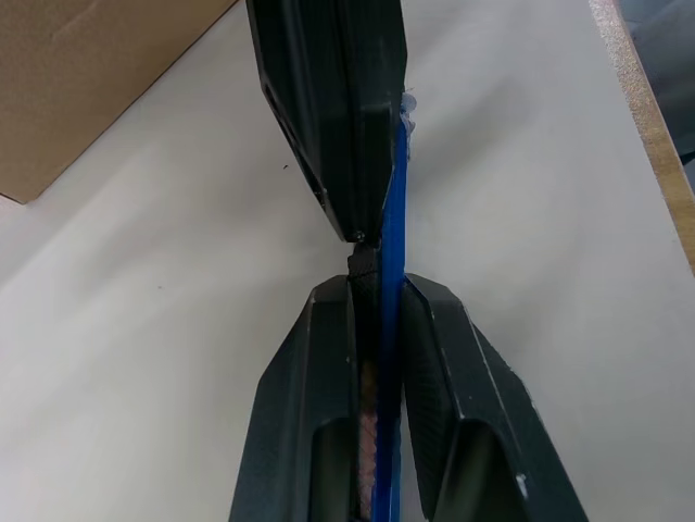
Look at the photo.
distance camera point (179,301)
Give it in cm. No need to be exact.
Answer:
Depth: 12 centimetres.
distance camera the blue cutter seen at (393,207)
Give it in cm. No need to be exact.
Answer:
Depth: 9 centimetres.
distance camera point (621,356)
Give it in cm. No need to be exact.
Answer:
Depth: 10 centimetres.
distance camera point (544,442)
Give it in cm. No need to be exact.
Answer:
Depth: 6 centimetres.
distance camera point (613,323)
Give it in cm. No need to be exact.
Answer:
Depth: 10 centimetres.
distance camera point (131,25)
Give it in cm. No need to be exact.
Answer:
Depth: 13 centimetres.
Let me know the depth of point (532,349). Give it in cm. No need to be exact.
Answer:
Roughly 10 centimetres from the viewpoint.
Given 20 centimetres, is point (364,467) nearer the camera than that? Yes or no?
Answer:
yes
